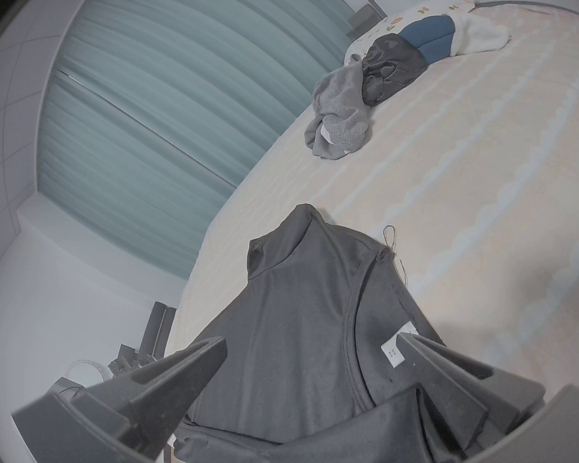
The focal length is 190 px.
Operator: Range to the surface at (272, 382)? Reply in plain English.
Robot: The surface at (272, 382) appears at a camera distance of 179 millimeters.
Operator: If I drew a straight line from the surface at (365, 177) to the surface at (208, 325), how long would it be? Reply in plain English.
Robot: Measured in 3D, the distance from the surface at (365, 177) to the surface at (208, 325) is 484 millimeters.
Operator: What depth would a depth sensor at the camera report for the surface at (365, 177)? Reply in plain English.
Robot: The range from the camera to the surface at (365, 177) is 251 millimeters.
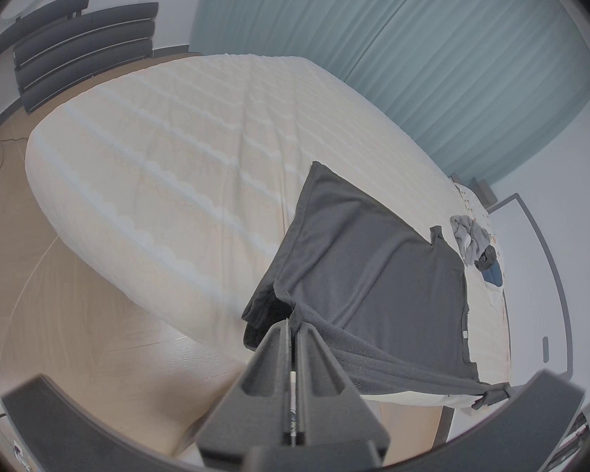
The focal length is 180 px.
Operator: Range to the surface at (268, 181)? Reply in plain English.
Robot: The surface at (268, 181) appears at a camera distance of 263 millimeters.
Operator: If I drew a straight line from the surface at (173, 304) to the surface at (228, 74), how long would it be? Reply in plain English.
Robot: Measured in 3D, the distance from the surface at (173, 304) to the surface at (228, 74) is 561 millimeters.
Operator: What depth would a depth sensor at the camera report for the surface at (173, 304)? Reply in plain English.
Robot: The range from the camera to the surface at (173, 304) is 151 millimeters.
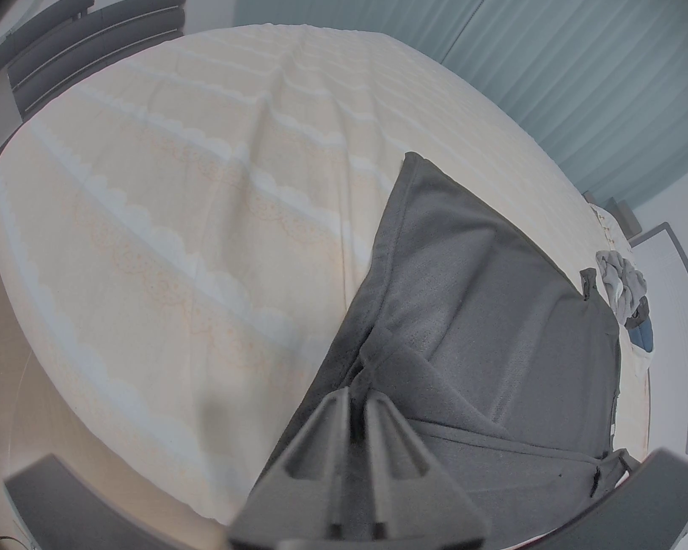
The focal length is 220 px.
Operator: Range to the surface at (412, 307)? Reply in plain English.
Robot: The surface at (412, 307) appears at a camera distance of 130 millimeters.
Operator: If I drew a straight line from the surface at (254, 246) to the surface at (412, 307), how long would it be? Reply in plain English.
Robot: Measured in 3D, the distance from the surface at (254, 246) to the surface at (412, 307) is 100 millimeters.
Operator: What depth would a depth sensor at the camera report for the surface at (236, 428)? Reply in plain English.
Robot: The range from the camera to the surface at (236, 428) is 82 millimeters.
